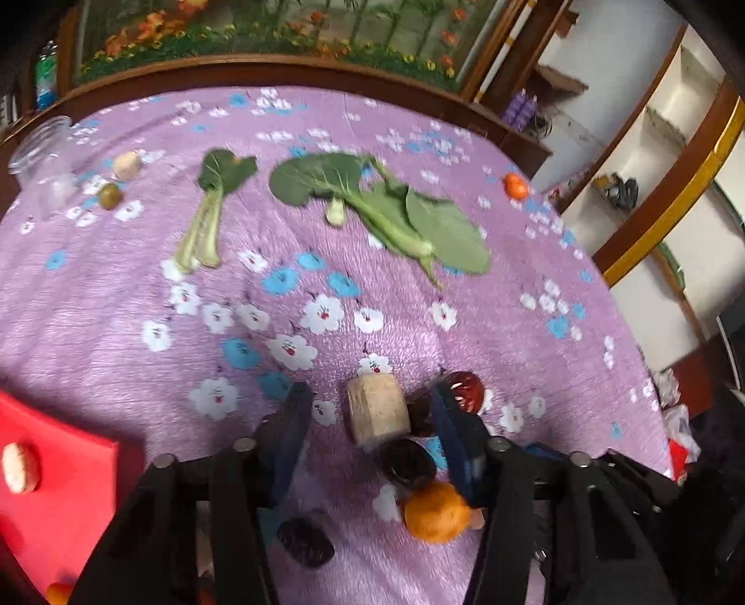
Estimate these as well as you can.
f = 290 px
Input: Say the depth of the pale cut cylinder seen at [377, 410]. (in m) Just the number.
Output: 0.125
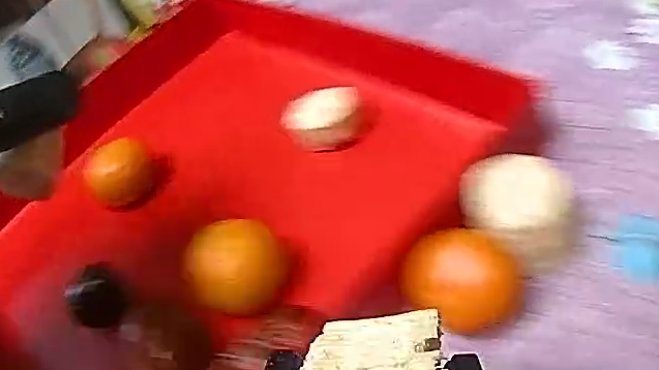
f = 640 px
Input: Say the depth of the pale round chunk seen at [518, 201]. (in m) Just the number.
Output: 0.199
